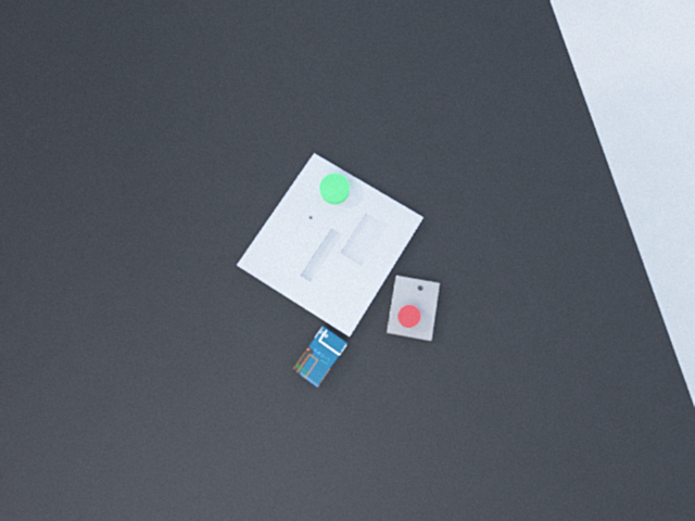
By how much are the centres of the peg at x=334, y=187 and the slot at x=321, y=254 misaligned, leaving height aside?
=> 85 millimetres.
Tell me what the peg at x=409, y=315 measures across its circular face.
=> 26 millimetres.
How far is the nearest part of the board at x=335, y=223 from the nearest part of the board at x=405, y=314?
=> 10 millimetres.
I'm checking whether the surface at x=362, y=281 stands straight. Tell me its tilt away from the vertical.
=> 90 deg.
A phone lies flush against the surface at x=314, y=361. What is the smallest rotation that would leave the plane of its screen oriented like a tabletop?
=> 0 deg.
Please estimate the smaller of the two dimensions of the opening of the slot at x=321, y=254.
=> 15 millimetres.
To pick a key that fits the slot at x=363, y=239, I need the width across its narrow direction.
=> 31 millimetres.
